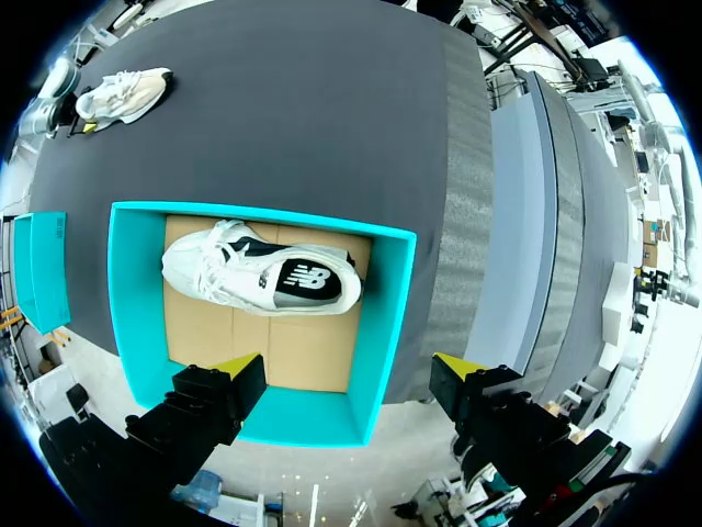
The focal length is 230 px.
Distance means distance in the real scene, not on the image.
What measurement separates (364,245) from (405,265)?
5.20 inches

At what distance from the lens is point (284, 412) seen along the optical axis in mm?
307

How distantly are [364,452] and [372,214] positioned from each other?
1.813 m

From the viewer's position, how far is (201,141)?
291mm

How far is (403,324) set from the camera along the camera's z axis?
39.6cm

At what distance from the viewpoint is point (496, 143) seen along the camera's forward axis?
684 millimetres

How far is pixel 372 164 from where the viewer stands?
0.347m

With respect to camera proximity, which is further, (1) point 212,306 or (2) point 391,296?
(1) point 212,306

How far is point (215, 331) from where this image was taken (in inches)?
13.30

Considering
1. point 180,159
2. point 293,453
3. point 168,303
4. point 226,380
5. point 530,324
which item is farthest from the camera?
point 293,453

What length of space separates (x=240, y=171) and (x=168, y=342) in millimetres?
336

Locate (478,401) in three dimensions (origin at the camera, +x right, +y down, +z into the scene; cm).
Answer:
(4.6, 4.7, 6.4)

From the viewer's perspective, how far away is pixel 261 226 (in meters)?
0.328

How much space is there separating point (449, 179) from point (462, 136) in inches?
4.27

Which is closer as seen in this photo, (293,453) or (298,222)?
(298,222)

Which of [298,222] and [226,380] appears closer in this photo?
[226,380]

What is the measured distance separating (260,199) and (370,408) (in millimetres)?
339

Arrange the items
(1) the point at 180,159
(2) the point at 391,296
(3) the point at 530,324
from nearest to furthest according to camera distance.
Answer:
(2) the point at 391,296 < (1) the point at 180,159 < (3) the point at 530,324

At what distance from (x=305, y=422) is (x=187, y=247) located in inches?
12.04

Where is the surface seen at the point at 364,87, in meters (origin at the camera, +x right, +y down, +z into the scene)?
(0.028, -0.328, 0.324)

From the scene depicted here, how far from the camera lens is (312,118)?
31.9cm

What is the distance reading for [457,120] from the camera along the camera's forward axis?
0.361 metres

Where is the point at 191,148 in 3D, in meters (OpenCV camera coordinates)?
(-0.271, -0.206, 0.290)
